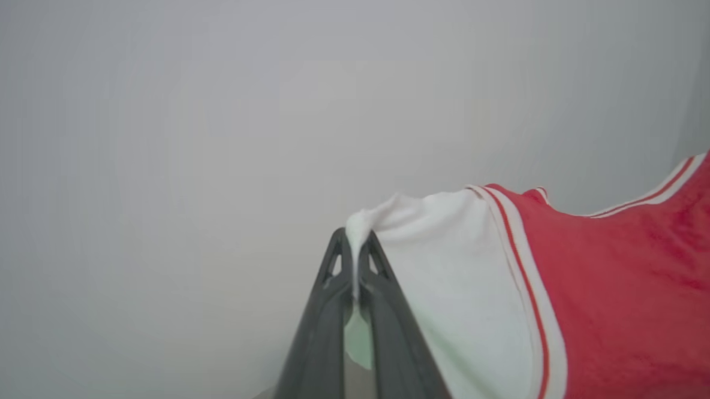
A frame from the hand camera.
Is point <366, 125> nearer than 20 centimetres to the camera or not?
no

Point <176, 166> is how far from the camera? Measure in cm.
41.9

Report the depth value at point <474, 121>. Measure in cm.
44.2

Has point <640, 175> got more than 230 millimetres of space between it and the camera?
yes

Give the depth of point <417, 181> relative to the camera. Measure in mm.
477

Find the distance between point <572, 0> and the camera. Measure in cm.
38.9

